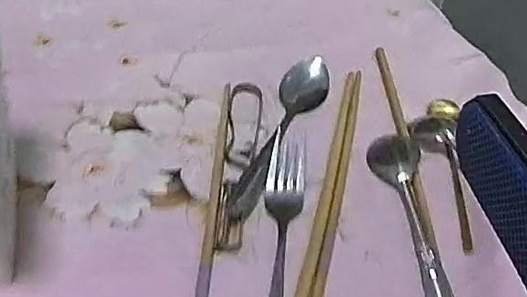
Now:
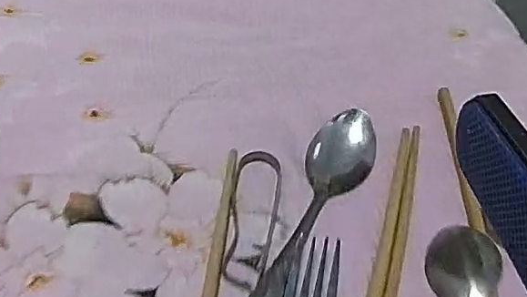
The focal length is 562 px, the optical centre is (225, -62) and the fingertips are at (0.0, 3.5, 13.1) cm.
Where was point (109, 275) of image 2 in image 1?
[146, 162]
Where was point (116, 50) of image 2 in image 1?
[136, 19]
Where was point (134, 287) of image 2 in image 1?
[164, 169]
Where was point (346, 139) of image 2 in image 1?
[307, 73]
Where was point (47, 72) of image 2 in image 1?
[85, 34]
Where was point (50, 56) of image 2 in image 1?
[86, 23]
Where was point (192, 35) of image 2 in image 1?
[191, 9]
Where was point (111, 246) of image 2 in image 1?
[145, 145]
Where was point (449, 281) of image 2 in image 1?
[384, 167]
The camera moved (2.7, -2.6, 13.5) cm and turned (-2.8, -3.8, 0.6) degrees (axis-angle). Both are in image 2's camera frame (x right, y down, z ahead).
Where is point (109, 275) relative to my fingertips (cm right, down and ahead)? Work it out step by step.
In image 1: (146, 162)
Lens distortion: too large to triangulate
Estimated depth ≈ 22.6 cm
Right of the camera ≈ -5.4 cm
Down from the camera ≈ 15.8 cm
Offset = (right, down, depth) - fingertips = (-5.4, 15.8, 22.6) - (0.0, 3.5, 13.1) = (-5.4, 12.3, 9.5) cm
Between the fingers? no
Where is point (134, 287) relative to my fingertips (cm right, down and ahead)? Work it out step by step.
In image 1: (164, 169)
Lens distortion: too large to triangulate
Estimated depth ≈ 22.1 cm
Right of the camera ≈ -4.2 cm
Down from the camera ≈ 16.1 cm
Offset = (right, down, depth) - fingertips = (-4.2, 16.1, 22.1) - (0.0, 3.5, 13.1) = (-4.2, 12.6, 9.0) cm
Between the fingers? no
